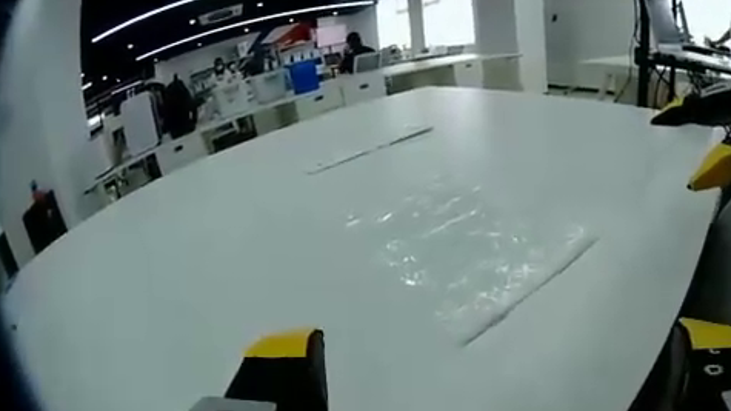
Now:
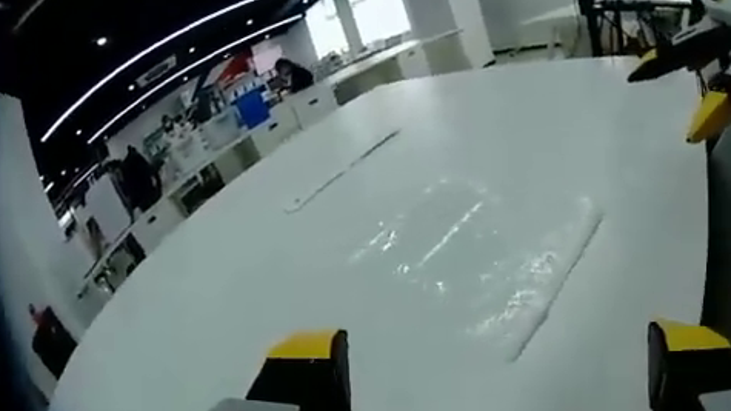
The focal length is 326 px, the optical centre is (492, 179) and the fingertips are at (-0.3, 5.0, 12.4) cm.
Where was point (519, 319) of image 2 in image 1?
[479, 313]
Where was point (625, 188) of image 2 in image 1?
[622, 224]
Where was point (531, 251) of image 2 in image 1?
[515, 258]
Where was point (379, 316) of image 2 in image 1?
[355, 285]
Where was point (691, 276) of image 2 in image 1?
[663, 315]
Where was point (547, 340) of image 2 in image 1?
[501, 338]
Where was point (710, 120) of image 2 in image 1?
[714, 170]
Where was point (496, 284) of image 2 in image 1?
[471, 278]
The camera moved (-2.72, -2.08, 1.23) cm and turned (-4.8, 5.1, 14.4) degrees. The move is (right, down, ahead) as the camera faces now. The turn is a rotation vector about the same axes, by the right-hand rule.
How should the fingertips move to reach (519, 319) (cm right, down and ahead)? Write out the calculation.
Same point in image 1: (479, 313)
Lens distortion: small
Without the rotation = (479, 313) rotated by (4.8, -5.1, -14.4) degrees = (480, 285)
Parallax in x = 480 − 519 = -39 px
Pixels from centre = 480 − 492 = -12 px
Depth = (focal length × move right − pixels from centre × move ahead) ÷ parallax = (326 × (-2.72) − (-12) × 1.23) ÷ (-39) = (-886.72 − (-14.76)) ÷ (-39) = -871.96 ÷ (-39) = 22.4 cm
Right of the camera ≈ 1.9 cm
Down from the camera ≈ 10.3 cm
From the fingertips = (right, down, depth) − fingertips = (1.9, 10.3, 22.4) − (-0.3, 5.0, 12.4) = (2.2, 5.3, 10.0) cm
Would closing now pinch that exact spot? no
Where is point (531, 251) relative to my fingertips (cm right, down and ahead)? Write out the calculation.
Same point in image 1: (515, 258)
Lens distortion: small
Without the rotation = (515, 258) rotated by (4.8, -5.1, -14.4) degrees = (501, 225)
Parallax in x = 501 − 531 = -30 px
Pixels from centre = 501 − 492 = 9 px
Depth = (focal length × move right − pixels from centre × move ahead) ÷ parallax = (326 × (-2.72) − 9 × 1.23) ÷ (-30) = (-886.72 − 11.07) ÷ (-30) = -897.79 ÷ (-30) = 29.9 cm
Right of the camera = (x − centre x) × depth ÷ focal length = (531 − 492) × 29.9 ÷ 326 = 3.6 cm
Down from the camera = (y − centre y) × depth ÷ focal length = (251 − 179) × 29.9 ÷ 326 = 6.6 cm
From the fingertips = (right, down, depth) − fingertips = (3.6, 6.6, 29.9) − (-0.3, 5.0, 12.4) = (3.9, 1.6, 17.5) cm
Would closing now pinch that exact spot? no
